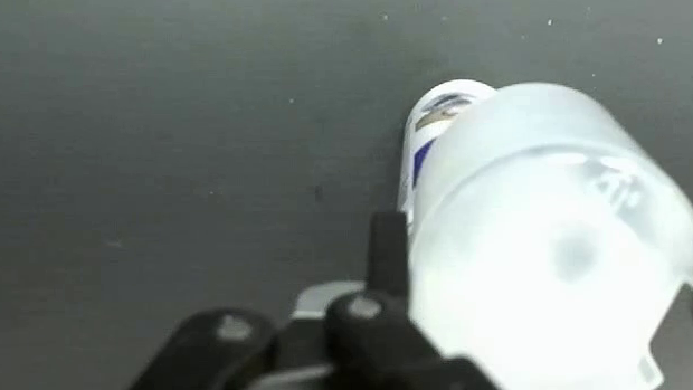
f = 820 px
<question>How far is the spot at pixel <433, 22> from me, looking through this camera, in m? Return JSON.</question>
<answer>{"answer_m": 0.408}</answer>
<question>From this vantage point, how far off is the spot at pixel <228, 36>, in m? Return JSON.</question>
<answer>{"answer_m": 0.420}</answer>
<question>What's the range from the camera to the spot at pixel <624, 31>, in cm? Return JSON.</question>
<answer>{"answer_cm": 40.1}</answer>
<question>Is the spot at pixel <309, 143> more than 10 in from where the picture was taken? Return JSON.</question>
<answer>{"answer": true}</answer>
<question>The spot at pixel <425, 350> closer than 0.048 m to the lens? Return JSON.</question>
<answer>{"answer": false}</answer>
